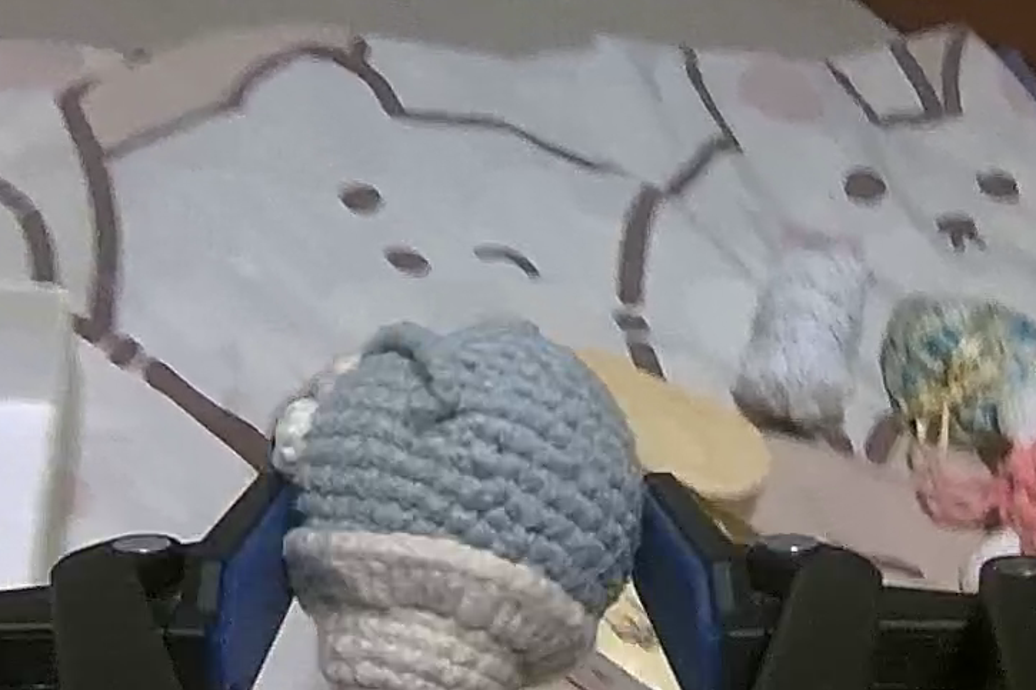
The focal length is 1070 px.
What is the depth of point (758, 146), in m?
0.56
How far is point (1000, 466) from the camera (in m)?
0.37
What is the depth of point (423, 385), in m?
0.14
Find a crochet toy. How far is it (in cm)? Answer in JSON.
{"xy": [463, 502], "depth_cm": 12.7}
